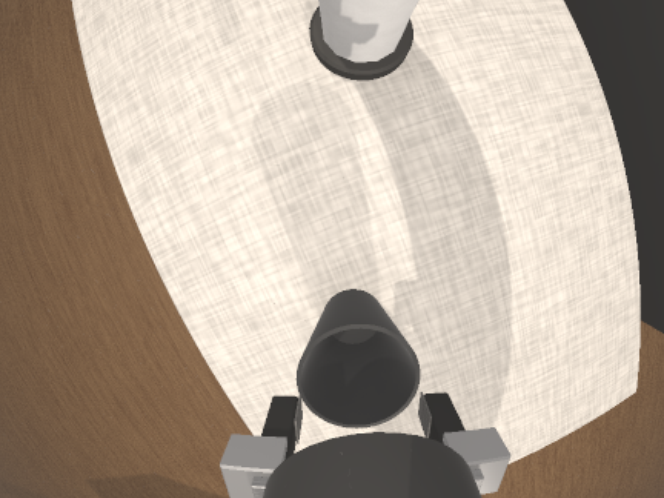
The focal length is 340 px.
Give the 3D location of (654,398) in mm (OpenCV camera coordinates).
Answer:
(1659, 719, 1080)

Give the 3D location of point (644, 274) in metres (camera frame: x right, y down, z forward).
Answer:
(0.570, 0.030, 0.442)

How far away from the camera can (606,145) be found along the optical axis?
11.05 inches

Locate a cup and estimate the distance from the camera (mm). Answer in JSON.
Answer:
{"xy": [357, 365], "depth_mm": 289}

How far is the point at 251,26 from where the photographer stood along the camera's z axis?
27.3 centimetres

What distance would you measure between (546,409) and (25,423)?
231.0 centimetres

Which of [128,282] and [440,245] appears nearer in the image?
[440,245]

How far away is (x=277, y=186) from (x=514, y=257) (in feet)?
0.776

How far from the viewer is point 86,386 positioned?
3.658 ft

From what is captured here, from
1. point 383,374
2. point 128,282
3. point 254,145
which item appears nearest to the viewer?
point 383,374

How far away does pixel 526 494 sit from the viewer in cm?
118.3

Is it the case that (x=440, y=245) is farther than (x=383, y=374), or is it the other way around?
(x=440, y=245)

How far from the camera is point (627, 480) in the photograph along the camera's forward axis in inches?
47.17

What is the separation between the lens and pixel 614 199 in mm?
291

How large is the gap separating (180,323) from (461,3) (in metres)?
1.112

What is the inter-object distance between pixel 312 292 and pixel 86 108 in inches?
45.46

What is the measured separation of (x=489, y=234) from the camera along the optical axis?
304mm

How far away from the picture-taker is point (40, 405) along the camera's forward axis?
3.803 feet
